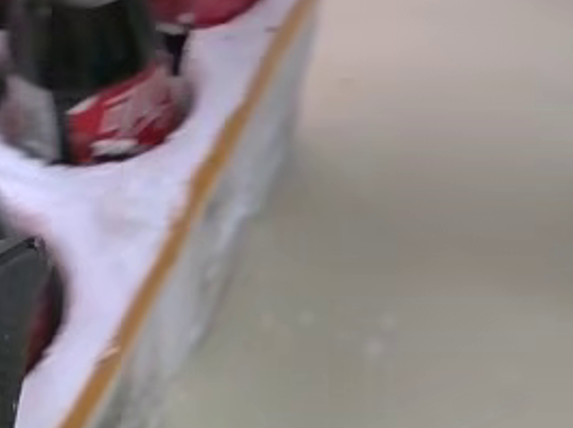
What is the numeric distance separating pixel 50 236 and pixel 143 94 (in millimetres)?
53

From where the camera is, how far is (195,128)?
26.3cm

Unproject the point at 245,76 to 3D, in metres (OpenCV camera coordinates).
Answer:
(-0.014, -0.045, 0.279)

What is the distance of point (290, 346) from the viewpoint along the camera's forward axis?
1.059 ft

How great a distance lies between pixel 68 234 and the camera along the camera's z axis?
23.5cm

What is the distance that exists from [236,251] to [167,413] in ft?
0.234

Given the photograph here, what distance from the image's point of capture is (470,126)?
1.348ft

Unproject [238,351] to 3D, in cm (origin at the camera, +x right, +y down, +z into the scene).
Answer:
(-1.8, 5.1, 32.0)

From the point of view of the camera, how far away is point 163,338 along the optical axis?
0.899 ft

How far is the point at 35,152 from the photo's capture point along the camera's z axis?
0.852ft

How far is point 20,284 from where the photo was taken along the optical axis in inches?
3.74

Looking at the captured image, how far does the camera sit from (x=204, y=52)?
28.9 centimetres

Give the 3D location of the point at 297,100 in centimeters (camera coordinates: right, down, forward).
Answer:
(0.4, -4.9, 37.1)

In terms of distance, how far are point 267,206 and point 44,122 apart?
134mm

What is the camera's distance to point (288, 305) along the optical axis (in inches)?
13.18
